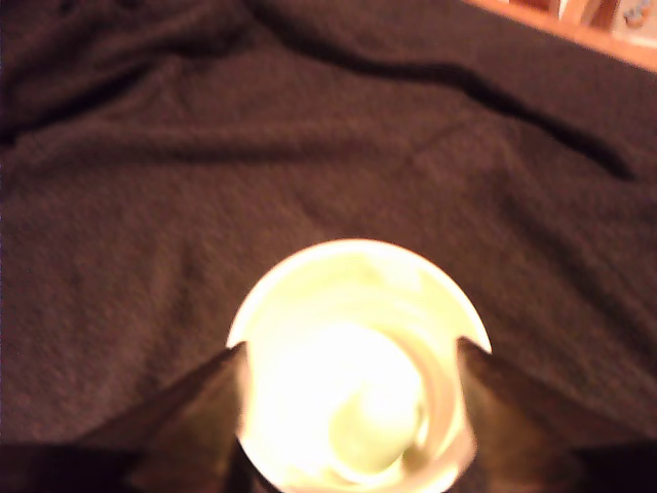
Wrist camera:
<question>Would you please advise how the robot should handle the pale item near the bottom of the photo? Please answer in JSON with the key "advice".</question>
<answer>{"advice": "Hold it gently by its sides and keep it upright, so that nothing inside falls out."}</answer>
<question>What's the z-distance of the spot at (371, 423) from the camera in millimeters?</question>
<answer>149 millimetres</answer>
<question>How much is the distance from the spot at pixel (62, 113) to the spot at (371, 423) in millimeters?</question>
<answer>268 millimetres</answer>
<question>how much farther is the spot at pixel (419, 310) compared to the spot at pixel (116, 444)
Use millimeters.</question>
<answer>79 millimetres</answer>
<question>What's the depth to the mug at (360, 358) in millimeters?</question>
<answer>163 millimetres</answer>
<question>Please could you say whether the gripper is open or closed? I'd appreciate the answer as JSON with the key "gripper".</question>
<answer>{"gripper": "open"}</answer>
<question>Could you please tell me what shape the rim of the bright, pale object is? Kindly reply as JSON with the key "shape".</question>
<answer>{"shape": "round"}</answer>
